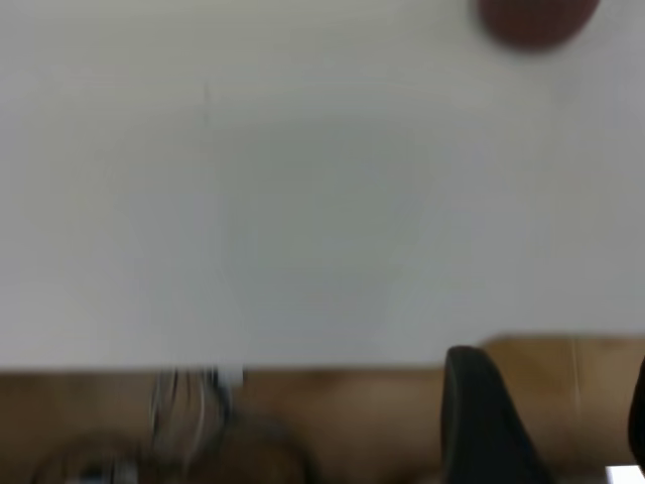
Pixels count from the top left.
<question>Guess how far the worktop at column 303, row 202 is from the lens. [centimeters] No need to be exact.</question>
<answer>49</answer>
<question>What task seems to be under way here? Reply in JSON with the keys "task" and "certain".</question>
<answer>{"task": "unclear from this view", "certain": false}</answer>
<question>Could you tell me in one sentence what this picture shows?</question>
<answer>A blurry view of a plain whitish surface with a dark reddish rounded object at its top edge, and dark gripper fingers, some cables and a brown area along the bottom.</answer>
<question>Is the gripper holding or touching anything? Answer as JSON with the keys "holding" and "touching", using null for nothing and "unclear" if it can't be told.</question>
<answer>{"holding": null, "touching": "unclear"}</answer>
